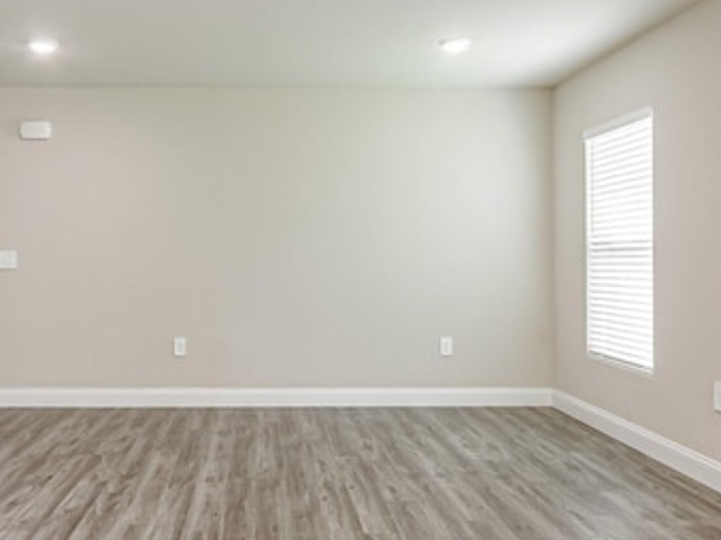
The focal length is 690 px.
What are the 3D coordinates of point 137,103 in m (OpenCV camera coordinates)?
(-1.77, -1.32, 5.21)

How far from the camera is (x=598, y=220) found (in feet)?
16.4

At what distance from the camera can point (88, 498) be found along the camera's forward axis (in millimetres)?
3174

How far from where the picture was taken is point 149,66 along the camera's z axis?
4596 millimetres

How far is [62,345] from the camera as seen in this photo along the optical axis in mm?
5145

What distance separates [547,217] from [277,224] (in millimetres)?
2141

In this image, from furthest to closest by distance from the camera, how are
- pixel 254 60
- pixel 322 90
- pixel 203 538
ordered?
pixel 322 90 > pixel 254 60 > pixel 203 538

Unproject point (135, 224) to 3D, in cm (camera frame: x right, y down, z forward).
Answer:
(-178, -36, 522)

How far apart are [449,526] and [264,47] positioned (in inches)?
116

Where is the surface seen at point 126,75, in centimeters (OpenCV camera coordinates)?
(-171, -142, 480)

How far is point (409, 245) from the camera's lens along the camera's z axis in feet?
18.1

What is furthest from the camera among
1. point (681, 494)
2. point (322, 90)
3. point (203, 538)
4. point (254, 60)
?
point (322, 90)

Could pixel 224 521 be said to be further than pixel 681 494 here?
No

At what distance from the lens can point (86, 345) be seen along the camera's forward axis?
5.17 meters

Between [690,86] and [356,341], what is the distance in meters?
2.83

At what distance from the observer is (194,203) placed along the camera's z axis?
529 cm

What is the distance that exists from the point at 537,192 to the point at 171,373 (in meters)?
3.22

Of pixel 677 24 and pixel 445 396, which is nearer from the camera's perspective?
pixel 677 24

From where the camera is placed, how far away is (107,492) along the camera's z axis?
129 inches

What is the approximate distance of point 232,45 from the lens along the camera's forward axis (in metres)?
4.20

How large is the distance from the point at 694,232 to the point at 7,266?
467 centimetres

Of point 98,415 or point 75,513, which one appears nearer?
point 75,513

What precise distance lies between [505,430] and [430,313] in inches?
43.8
